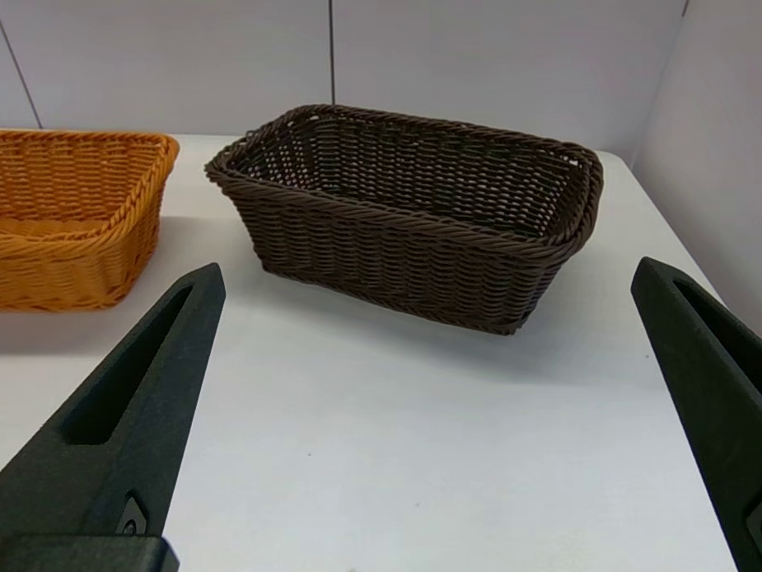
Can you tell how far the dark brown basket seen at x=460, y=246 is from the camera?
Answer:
around 0.333 m
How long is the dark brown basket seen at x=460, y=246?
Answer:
around 0.265 m
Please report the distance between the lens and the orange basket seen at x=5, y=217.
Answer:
around 0.514 m
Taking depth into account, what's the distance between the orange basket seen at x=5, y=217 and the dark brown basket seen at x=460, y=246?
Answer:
around 0.454 m
